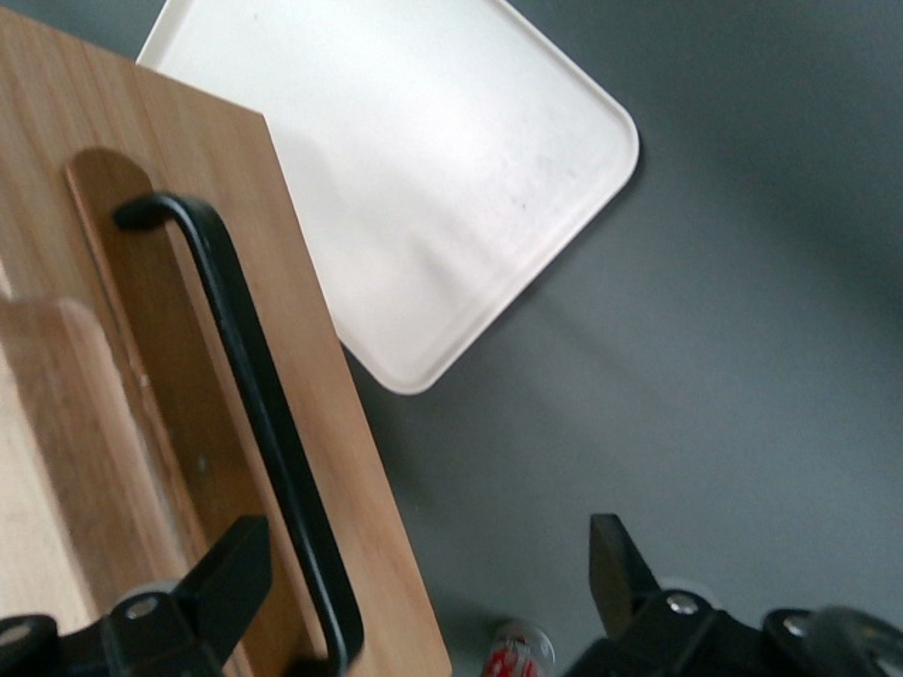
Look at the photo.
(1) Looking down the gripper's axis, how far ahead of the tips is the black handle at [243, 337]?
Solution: 24 millimetres.
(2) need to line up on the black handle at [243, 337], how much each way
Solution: Left 59 millimetres and up 51 millimetres.
